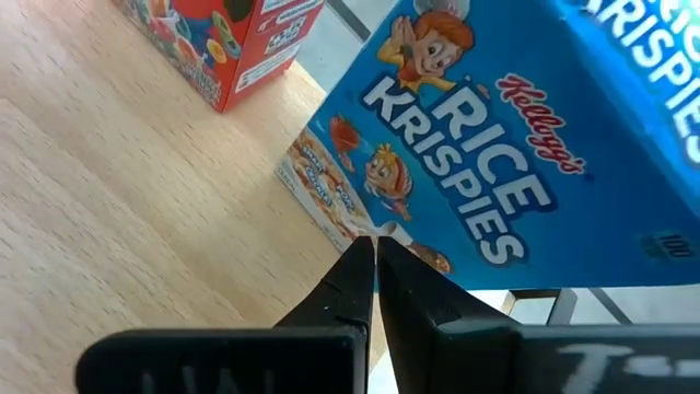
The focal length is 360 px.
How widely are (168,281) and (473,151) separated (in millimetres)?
110

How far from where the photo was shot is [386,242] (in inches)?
3.95

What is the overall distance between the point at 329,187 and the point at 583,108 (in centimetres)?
8.5

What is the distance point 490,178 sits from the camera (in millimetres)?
77

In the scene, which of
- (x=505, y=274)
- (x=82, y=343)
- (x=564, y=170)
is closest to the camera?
(x=564, y=170)

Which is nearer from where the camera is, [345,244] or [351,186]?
[351,186]

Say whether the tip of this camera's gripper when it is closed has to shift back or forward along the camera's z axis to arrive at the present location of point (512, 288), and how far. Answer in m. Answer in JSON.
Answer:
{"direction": "back", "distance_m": 0.018}

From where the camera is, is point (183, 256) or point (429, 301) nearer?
point (429, 301)

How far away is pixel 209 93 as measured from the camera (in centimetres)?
14.3

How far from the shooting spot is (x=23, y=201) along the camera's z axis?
0.377 ft

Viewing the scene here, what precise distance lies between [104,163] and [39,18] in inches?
2.38

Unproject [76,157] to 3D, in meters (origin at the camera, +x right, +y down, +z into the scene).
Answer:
(-0.096, -0.014, 0.124)

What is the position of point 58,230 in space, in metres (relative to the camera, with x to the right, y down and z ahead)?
(-0.096, 0.011, 0.117)

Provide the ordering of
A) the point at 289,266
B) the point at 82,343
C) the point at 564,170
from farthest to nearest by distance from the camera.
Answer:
1. the point at 289,266
2. the point at 82,343
3. the point at 564,170

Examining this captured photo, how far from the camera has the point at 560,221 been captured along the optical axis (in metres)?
0.070

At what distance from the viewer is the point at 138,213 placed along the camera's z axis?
0.128 m

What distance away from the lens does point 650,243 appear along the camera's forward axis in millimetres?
61

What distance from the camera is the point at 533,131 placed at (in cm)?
6.4

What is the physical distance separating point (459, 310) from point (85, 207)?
12.5cm

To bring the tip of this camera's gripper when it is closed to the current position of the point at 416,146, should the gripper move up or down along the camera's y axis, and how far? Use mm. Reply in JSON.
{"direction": "up", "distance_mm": 31}

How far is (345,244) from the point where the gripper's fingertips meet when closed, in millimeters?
40

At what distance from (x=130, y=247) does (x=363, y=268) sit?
0.295 feet

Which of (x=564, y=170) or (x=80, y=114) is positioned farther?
(x=80, y=114)

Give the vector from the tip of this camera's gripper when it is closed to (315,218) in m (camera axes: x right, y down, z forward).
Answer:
(-0.025, -0.010, 0.043)

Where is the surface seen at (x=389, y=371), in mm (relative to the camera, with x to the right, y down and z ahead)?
(18, 74, 151)

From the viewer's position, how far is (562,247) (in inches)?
2.89
